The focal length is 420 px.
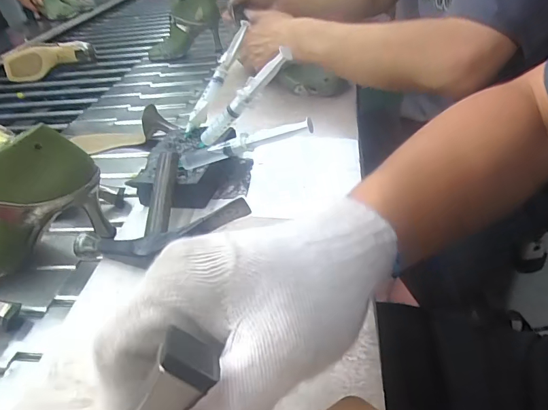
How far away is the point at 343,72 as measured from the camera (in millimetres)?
588

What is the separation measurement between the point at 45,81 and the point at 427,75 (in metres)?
0.991

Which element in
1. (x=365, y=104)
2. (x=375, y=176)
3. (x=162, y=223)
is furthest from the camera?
(x=365, y=104)

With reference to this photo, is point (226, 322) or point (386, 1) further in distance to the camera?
point (386, 1)

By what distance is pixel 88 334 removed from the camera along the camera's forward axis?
33.6 centimetres

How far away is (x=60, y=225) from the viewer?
21.49 inches

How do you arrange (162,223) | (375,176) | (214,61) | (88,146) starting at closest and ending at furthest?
(375,176), (162,223), (88,146), (214,61)

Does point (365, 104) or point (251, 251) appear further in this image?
point (365, 104)

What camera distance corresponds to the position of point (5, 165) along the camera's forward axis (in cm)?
42.8

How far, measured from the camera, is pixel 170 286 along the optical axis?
0.580ft

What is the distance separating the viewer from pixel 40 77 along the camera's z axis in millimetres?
1115

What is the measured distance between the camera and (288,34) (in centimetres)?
62.5

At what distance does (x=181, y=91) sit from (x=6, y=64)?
0.535m

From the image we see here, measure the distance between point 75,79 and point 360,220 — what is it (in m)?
1.078

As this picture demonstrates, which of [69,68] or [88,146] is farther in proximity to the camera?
[69,68]

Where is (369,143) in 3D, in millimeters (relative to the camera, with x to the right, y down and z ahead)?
(208, -134, 926)

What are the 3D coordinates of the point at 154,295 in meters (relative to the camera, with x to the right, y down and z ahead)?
(-0.049, 0.038, 0.176)

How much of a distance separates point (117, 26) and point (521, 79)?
1.691 m

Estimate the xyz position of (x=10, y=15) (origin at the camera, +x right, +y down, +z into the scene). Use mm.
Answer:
(-1085, -783, 1750)

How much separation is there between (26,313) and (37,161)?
0.158 m

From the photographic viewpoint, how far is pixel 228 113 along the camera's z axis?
45.2 centimetres

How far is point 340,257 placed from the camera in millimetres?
192

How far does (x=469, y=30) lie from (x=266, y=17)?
32.1cm
